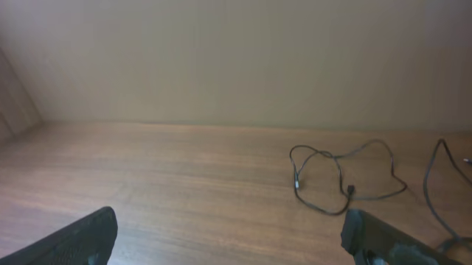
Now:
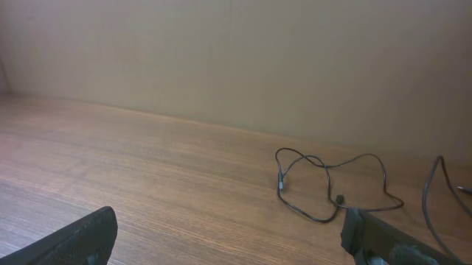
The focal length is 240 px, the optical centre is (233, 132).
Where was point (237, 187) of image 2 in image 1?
[258, 190]
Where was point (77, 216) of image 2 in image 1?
[134, 237]
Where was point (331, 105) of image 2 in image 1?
[336, 95]
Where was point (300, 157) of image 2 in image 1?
[313, 152]
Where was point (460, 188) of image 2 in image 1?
[466, 161]
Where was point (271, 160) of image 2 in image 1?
[286, 158]
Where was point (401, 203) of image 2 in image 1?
[405, 187]
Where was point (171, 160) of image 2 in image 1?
[197, 171]
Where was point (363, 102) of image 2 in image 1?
[367, 88]
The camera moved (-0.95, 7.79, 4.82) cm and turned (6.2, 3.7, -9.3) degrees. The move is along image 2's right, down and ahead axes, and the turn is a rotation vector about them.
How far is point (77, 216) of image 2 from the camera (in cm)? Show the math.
In image 1: (134, 237)
Lens distortion: small
Corrected for the turn = (134, 237) rotated by (-6.2, -3.7, 9.3) degrees = (90, 253)
Shift in y = 253 - 216 = 37 px
Pixels from centre = 253 - 132 = 121 px
Depth = (focal length × move down - pixels from centre × move ahead) / shift = (240 × 7.79 - 121 × 4.82) / 37 = (1869.6 - 583.22) / 37 = 1286.38 / 37 = 34.8 cm
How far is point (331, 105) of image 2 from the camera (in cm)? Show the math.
In image 1: (336, 95)
Lens distortion: small
Corrected for the turn = (336, 95) rotated by (-6.2, -3.7, 9.3) degrees = (320, 137)
Shift in y = 137 - 105 = 32 px
Pixels from centre = 137 - 132 = 5 px
Depth = (focal length × move down - pixels from centre × move ahead) / shift = (240 × 7.79 - 5 × 4.82) / 32 = (1869.6 - 24.1) / 32 = 1845.5 / 32 = 57.7 cm
